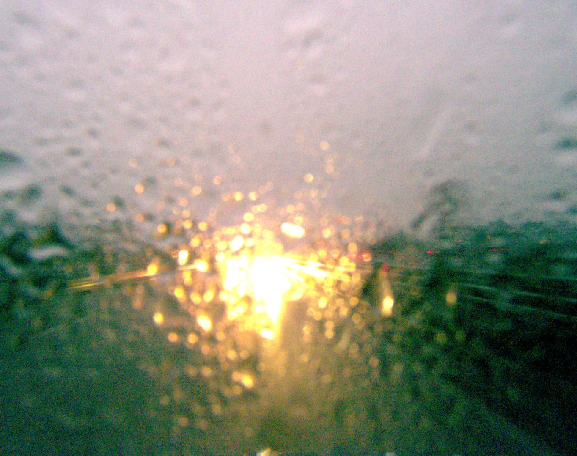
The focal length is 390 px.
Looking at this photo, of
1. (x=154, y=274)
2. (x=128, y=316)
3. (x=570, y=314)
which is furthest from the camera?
(x=154, y=274)

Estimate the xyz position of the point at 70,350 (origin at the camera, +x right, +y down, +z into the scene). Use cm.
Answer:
(-410, 229, 678)

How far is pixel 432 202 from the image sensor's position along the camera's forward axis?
26.6 ft

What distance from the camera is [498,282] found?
761 cm

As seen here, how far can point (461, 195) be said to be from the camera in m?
8.17

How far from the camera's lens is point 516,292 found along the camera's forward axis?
687cm

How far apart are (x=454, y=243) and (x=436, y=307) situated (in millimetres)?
2132

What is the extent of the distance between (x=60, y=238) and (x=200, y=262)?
34.4 metres

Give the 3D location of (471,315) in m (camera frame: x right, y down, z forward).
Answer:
(3.74, 1.82, 8.08)

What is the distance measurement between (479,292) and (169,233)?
2511 inches

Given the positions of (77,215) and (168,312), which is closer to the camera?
(168,312)

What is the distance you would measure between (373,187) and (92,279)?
15.9m

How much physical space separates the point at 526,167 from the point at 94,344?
29.0 feet

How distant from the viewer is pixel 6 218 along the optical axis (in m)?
23.4

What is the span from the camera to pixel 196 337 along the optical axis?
7556 mm

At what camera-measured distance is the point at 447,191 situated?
26.7 feet

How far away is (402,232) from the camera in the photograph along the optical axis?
8.36 m

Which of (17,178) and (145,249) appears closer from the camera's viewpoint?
(17,178)

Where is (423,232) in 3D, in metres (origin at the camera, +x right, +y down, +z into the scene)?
(2.76, 0.11, 8.23)

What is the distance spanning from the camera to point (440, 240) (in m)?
8.12

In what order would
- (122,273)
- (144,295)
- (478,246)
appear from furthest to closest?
(122,273) > (144,295) > (478,246)

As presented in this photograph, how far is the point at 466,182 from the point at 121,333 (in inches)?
314

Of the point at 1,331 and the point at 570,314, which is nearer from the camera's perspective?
the point at 570,314
